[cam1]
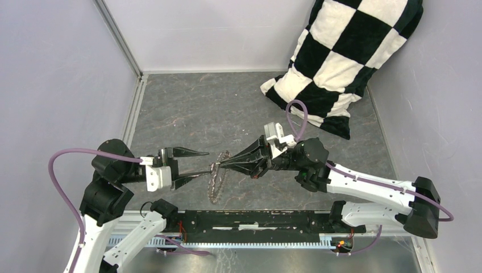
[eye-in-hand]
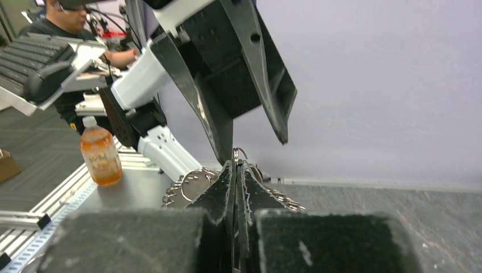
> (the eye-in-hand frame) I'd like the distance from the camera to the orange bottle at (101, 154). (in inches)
Judging by eye, the orange bottle at (101, 154) is 27 inches from the camera.
